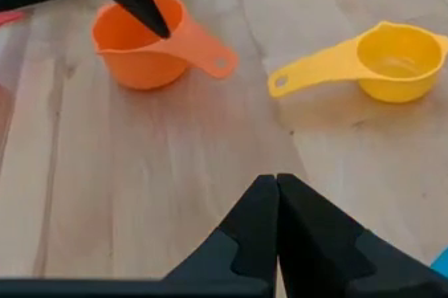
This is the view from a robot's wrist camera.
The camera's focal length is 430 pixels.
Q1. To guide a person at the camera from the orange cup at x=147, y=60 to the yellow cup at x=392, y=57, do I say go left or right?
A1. Right

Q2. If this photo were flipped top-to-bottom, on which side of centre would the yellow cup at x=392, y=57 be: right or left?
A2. Right

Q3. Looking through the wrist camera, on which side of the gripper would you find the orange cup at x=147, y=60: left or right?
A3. Left

